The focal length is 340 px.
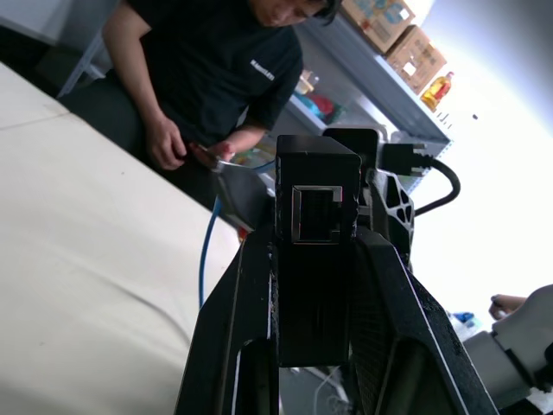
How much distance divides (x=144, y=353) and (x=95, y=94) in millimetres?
763

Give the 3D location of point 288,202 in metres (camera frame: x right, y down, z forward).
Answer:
(0.003, -0.002, 0.084)

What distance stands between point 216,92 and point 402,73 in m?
0.77

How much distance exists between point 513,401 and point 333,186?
32.0 centimetres

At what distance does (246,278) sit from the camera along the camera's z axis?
71 mm

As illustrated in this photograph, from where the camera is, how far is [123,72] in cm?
85.5

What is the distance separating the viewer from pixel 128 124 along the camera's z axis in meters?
0.85

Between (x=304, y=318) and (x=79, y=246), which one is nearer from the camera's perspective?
(x=304, y=318)

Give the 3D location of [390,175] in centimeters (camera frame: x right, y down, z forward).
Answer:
(6.2, -1.8, 18.5)

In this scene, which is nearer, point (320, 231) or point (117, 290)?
point (320, 231)

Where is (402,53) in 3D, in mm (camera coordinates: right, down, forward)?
(480, -597, 1291)

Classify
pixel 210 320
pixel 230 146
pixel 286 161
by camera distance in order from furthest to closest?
pixel 230 146
pixel 286 161
pixel 210 320

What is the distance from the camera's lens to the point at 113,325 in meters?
0.27

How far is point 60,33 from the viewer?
42.25 inches

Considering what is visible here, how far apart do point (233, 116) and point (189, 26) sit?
0.885ft

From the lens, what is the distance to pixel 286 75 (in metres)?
1.06

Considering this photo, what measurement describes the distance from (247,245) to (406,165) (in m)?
0.13

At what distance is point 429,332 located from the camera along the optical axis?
0.06 m

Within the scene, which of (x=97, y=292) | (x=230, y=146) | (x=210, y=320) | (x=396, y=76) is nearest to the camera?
(x=210, y=320)

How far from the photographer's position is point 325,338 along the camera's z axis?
0.09 metres

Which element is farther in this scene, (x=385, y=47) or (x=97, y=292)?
(x=385, y=47)

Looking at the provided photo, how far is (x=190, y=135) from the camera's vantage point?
990 millimetres

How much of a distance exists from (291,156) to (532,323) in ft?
1.03
